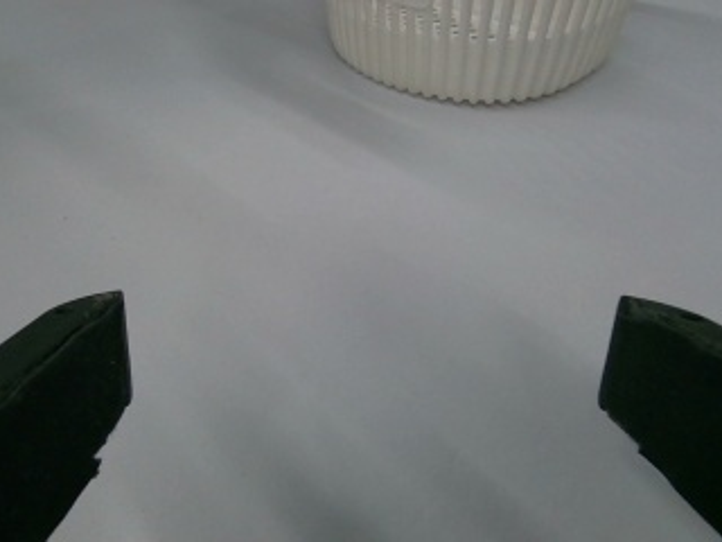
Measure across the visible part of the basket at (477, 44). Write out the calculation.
True size ≈ 13.0 cm
Edges: (337, 51), (610, 51)
Size in the image = 610 - 337 = 273 px
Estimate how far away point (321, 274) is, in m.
0.174
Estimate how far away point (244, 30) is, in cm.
31.3
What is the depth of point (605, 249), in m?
0.165
